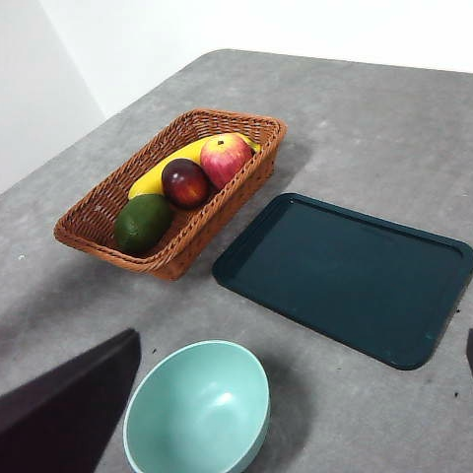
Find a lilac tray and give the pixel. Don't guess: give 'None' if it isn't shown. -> None
